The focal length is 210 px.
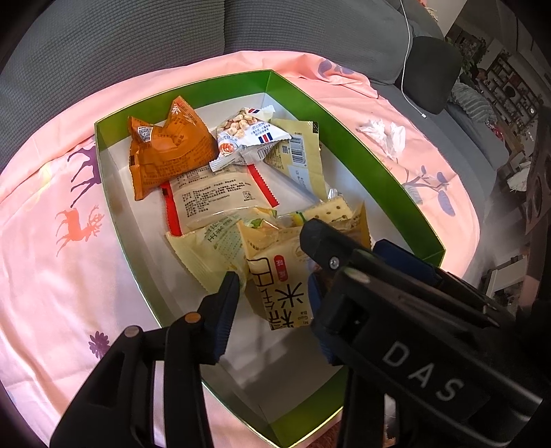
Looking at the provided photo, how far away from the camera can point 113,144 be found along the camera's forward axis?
143mm

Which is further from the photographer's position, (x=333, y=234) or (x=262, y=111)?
(x=262, y=111)

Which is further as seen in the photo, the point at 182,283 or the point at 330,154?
the point at 330,154

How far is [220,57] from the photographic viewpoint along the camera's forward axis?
245mm

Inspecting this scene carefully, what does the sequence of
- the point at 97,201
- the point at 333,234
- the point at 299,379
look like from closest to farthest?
1. the point at 333,234
2. the point at 299,379
3. the point at 97,201

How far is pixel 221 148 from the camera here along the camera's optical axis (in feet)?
0.551

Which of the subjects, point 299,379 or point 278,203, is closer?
point 299,379

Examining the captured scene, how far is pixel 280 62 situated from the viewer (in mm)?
285

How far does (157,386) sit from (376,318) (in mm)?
166

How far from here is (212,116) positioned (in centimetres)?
20.7

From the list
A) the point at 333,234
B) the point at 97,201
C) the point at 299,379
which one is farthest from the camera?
the point at 97,201

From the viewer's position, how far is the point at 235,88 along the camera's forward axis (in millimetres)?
193

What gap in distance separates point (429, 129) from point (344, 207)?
0.548m

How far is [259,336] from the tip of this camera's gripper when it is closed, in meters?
0.053

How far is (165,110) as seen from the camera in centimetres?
15.8

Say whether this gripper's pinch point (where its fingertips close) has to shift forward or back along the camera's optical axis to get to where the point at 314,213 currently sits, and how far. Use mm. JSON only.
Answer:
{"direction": "forward", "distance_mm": 43}

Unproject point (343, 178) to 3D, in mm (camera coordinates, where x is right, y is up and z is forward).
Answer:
(69, 49, 207)

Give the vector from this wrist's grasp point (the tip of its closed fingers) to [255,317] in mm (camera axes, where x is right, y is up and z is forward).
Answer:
(-16, -35, 20)

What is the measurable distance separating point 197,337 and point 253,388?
0.102 metres

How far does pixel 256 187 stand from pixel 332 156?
84 mm

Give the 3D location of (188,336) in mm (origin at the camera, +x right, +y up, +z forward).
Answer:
(-31, -39, 62)

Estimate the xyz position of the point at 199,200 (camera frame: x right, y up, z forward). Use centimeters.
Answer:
(-6.3, 2.1, 16.5)

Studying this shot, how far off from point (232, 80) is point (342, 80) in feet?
1.067

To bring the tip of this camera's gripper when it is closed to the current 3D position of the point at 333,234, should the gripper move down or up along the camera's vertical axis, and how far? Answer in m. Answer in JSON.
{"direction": "up", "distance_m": 0.031}

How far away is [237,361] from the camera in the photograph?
5.21 inches

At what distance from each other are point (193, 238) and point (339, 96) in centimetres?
38.2

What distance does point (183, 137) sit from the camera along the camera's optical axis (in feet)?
0.487
